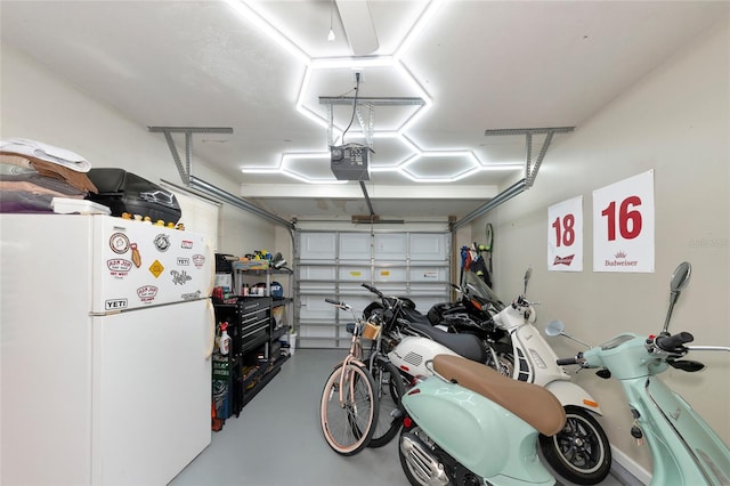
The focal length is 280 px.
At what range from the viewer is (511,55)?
1542mm

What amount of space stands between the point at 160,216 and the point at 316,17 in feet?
5.34

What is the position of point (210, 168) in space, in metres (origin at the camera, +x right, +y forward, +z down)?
(-1.88, 3.40, -0.91)

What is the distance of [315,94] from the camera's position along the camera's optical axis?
76.0 inches

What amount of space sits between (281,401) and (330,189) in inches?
108

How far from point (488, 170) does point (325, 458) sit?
11.2ft

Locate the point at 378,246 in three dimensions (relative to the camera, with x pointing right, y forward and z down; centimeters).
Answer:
(25, 542, 8)

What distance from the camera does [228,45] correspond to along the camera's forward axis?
1494mm

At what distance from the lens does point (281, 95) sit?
195 centimetres

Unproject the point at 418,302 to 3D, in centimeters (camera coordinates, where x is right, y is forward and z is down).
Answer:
(101, 531, 114)

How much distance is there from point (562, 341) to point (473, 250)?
185 centimetres

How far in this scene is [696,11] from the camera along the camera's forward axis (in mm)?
1274

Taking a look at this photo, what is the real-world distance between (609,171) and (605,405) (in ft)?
5.44

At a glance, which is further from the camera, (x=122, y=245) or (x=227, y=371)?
(x=227, y=371)

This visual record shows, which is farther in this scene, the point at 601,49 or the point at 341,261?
the point at 341,261

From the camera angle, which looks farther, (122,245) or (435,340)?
(435,340)

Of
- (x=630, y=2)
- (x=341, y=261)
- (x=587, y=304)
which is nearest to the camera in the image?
(x=630, y=2)

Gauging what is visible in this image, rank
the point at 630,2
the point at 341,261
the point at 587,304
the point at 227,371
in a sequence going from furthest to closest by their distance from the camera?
1. the point at 341,261
2. the point at 227,371
3. the point at 587,304
4. the point at 630,2

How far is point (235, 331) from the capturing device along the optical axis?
109 inches

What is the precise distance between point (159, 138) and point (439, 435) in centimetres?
320

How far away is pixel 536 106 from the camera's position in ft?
6.75

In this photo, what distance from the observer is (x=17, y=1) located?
1.23m

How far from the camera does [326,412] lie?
239cm
